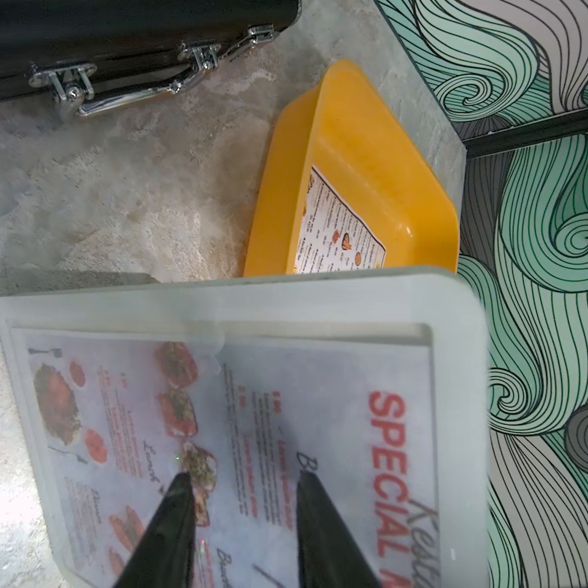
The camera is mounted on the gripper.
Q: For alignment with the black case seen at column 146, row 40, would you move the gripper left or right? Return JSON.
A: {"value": "left"}
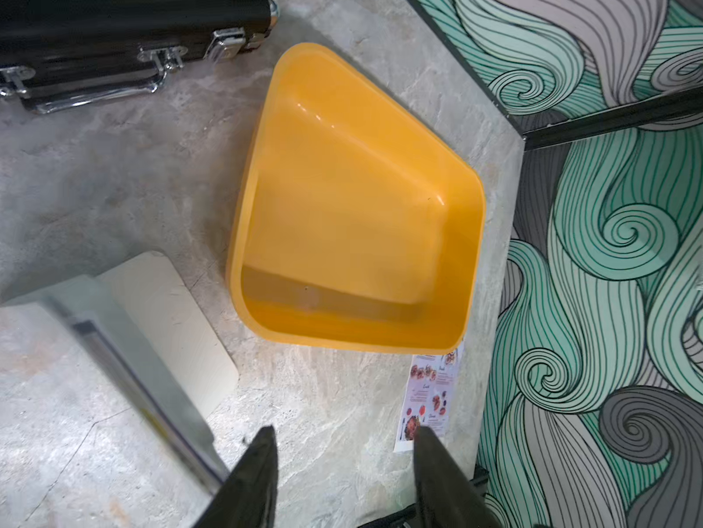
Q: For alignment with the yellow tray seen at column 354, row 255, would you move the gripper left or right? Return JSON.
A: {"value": "right"}
